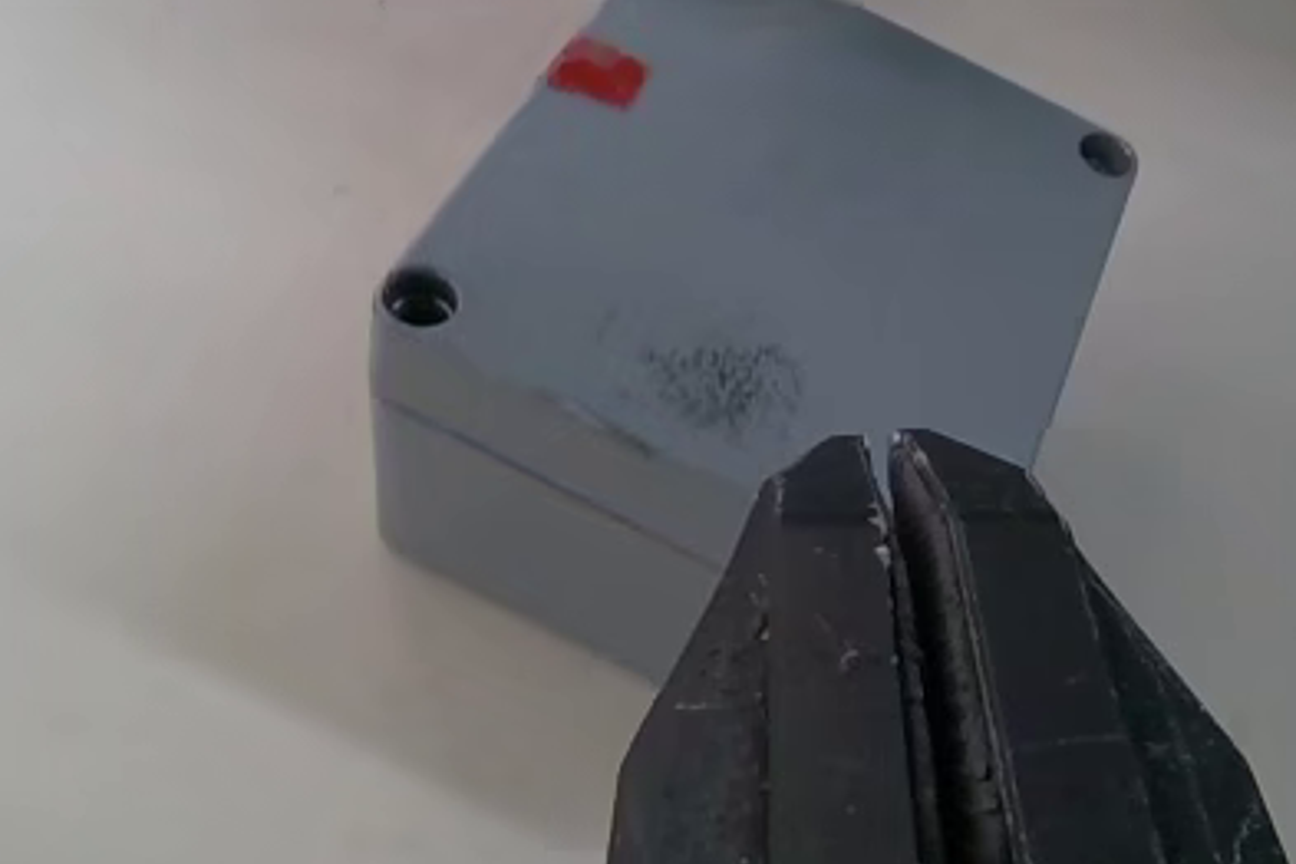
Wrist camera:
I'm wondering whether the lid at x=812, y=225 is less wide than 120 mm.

Yes

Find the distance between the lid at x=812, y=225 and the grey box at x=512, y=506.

0.049 m

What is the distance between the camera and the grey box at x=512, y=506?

0.154 m

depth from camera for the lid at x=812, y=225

0.157 m

